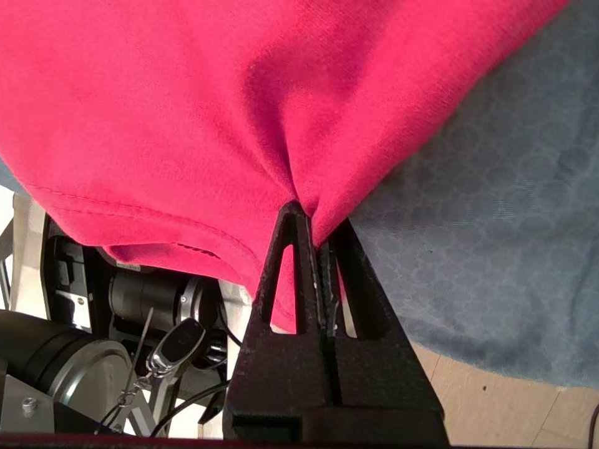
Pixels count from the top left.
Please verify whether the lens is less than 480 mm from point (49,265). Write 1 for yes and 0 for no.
0
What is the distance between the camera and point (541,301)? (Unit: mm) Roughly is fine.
125 mm
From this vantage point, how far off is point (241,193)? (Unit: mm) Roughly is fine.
139 mm
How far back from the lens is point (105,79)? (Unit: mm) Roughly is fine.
126 mm
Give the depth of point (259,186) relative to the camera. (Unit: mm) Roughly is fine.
136 mm
